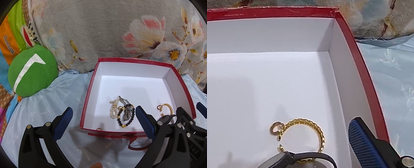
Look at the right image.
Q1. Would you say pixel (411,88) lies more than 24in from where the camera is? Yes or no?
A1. No.

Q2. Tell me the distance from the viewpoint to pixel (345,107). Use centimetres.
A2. Approximately 27.2cm.

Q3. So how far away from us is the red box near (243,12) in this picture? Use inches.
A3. Approximately 10.8in.

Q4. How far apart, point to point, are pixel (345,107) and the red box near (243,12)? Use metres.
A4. Approximately 0.202m.

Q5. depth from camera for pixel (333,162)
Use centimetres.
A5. Approximately 20.7cm.

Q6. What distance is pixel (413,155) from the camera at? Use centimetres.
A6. Approximately 25.3cm.

